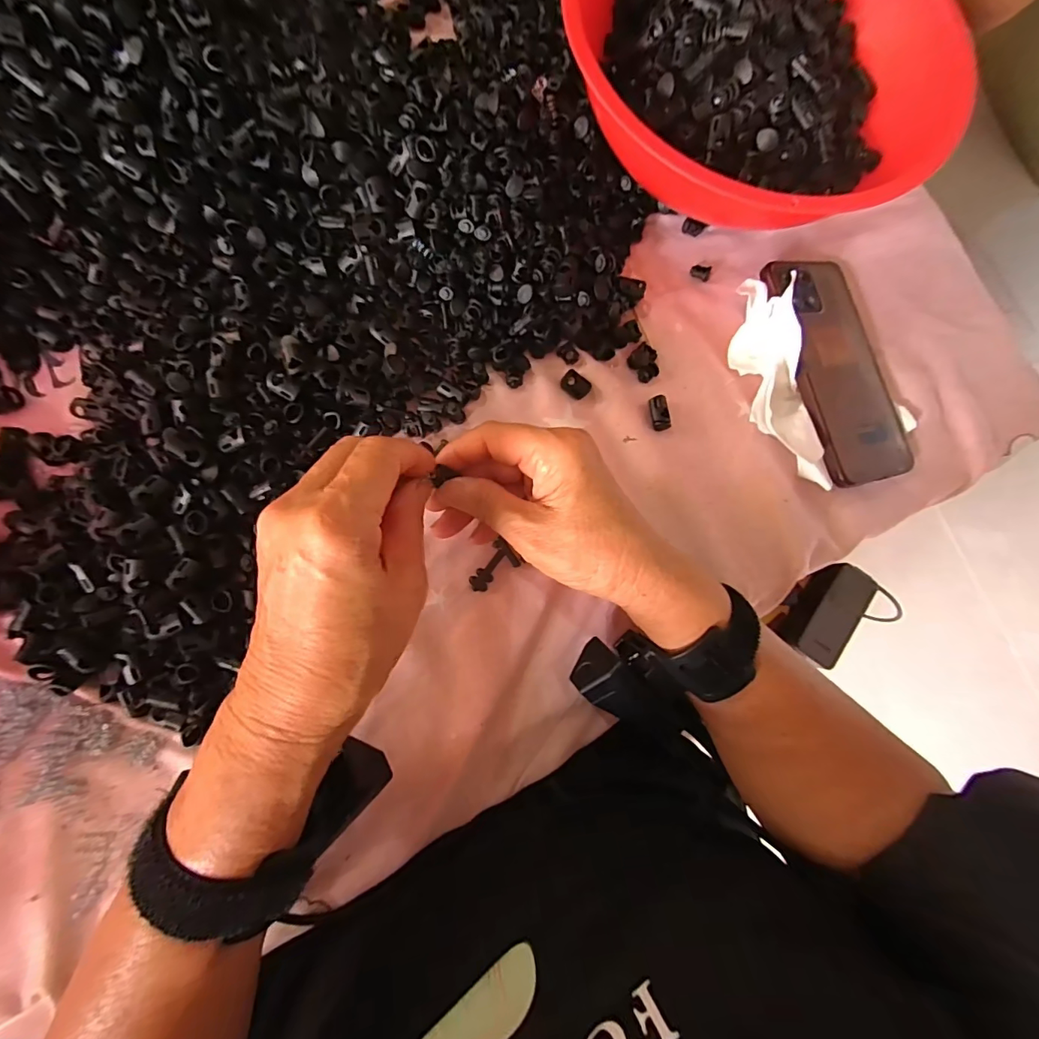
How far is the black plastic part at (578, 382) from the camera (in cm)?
31.4
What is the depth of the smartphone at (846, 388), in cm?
32.4
